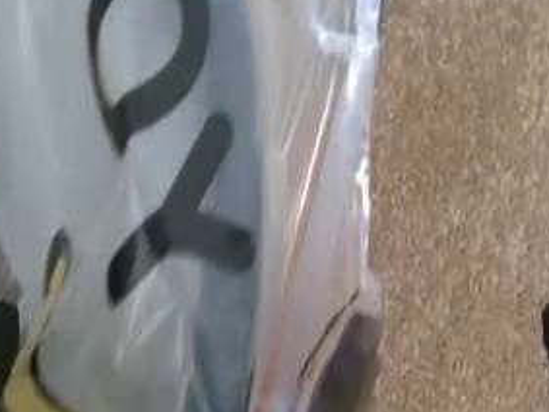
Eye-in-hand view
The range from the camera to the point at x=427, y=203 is thirty-six centimetres.
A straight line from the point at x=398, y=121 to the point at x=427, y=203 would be four centimetres long.
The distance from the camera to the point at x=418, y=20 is forty centimetres.
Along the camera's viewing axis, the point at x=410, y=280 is thirty-five centimetres out.
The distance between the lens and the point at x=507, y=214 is thirty-six centimetres.
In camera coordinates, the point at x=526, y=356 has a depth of thirty-three centimetres.
